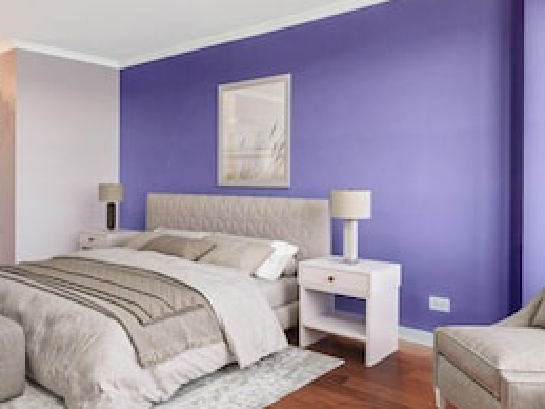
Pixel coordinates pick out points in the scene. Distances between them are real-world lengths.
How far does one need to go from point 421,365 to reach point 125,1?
3.51 m

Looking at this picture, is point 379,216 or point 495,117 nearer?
point 495,117

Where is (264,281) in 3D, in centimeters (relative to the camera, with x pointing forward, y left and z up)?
(384, 8, -55)

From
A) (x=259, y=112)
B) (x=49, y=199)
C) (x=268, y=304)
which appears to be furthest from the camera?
(x=49, y=199)

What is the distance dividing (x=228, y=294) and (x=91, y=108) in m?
3.65

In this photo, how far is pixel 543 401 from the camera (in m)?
2.15

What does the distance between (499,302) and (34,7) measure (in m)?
4.24

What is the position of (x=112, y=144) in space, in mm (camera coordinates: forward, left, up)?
(6159, 1998, 776)

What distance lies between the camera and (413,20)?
373 centimetres

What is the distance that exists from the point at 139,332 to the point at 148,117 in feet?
12.0

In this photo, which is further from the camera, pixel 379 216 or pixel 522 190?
pixel 379 216

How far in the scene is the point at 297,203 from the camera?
4.36 m

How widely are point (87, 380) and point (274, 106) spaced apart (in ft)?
9.45

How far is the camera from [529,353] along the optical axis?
7.36 ft

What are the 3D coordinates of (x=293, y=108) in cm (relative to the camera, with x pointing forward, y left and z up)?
(448, -17, 88)

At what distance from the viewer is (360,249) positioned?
4.14 metres

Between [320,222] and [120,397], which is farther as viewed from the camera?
[320,222]

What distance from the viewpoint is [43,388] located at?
9.60 feet

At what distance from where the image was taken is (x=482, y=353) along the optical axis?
7.61 ft

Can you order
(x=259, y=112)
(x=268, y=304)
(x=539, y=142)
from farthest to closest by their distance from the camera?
(x=259, y=112) → (x=268, y=304) → (x=539, y=142)

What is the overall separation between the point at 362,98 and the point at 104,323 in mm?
2569

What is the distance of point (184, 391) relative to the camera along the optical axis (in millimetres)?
2952

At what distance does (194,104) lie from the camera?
529 centimetres
